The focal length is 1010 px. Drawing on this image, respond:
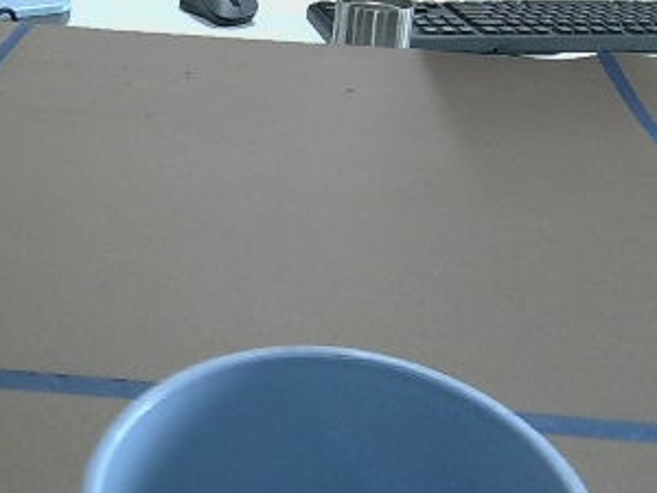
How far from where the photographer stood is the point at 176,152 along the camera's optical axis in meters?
0.518

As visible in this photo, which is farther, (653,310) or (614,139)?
(614,139)

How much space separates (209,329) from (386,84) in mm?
300

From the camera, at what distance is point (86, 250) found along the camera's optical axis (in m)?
0.421

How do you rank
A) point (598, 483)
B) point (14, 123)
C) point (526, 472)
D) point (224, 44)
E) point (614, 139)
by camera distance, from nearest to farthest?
point (526, 472) < point (598, 483) < point (14, 123) < point (614, 139) < point (224, 44)

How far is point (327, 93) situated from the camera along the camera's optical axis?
616 millimetres

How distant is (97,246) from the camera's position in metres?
0.426

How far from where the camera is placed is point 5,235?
0.425m

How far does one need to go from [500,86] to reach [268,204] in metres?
0.238

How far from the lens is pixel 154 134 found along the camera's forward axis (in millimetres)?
535

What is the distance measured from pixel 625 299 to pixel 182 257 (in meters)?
0.183

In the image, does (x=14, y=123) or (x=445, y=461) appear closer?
(x=445, y=461)

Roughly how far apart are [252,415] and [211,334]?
0.191 m

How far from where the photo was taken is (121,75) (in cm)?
61.3

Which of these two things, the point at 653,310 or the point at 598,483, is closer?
the point at 598,483

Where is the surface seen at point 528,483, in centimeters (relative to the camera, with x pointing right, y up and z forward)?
(3.3, -3.9, 17.4)

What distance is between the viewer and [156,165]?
0.502 meters

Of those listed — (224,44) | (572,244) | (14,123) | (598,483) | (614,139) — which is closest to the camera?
(598,483)

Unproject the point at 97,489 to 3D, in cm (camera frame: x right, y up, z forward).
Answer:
(-3.5, -3.6, 15.1)

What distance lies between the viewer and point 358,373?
18.8cm

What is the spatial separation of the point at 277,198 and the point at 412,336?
0.401 feet

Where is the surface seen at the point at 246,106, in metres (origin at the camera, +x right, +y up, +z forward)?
(-0.048, 0.082, 0.586)

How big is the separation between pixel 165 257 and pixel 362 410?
0.247 metres
